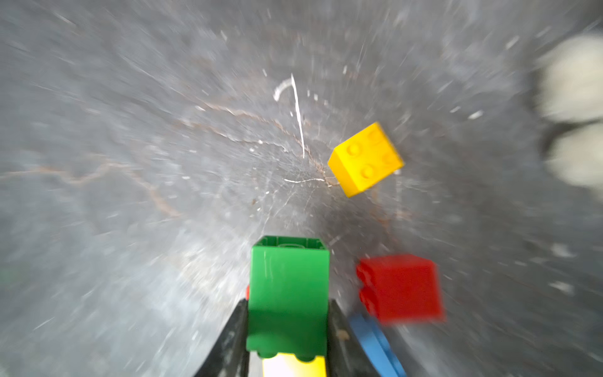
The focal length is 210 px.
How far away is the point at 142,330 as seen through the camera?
0.17m

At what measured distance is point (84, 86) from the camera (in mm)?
197

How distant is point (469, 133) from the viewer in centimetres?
17.0

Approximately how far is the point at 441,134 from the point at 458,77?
4.9cm

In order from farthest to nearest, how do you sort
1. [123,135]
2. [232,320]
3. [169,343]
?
[123,135], [169,343], [232,320]

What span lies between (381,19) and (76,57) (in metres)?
0.29

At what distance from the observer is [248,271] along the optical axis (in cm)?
16.7

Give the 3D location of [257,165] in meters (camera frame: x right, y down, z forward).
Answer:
(-0.028, -0.018, 0.177)

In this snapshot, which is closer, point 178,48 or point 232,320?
point 232,320

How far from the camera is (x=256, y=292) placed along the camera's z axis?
3.28 inches

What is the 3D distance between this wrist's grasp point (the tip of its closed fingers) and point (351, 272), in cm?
8.2

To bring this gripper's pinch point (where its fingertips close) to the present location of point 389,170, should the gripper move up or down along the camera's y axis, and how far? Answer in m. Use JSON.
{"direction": "up", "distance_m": 0.062}

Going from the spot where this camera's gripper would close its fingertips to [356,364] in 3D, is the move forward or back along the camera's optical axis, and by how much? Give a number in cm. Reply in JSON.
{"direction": "back", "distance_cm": 3.0}

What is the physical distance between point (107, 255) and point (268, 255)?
17.2 cm

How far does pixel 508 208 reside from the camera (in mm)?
162

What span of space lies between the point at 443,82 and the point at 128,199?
0.925 feet

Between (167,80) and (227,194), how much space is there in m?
0.11

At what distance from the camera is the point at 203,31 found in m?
0.20

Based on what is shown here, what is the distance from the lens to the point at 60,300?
6.83 inches

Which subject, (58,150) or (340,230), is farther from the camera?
(58,150)

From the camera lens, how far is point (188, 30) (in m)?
0.20

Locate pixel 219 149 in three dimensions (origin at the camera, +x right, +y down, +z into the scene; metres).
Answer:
(-0.061, -0.031, 0.181)

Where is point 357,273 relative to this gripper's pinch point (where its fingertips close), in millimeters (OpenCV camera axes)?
(48, 7, 58)

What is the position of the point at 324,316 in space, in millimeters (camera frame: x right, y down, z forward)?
(13, 46, 82)

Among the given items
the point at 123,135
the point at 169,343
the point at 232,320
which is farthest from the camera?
the point at 123,135

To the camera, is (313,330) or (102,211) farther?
(102,211)

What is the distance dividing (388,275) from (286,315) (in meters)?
0.08
